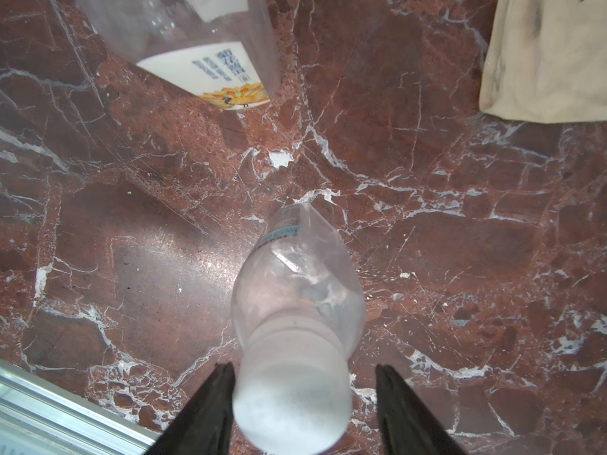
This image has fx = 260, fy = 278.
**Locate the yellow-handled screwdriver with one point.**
This photo doesn't show any yellow-handled screwdriver.

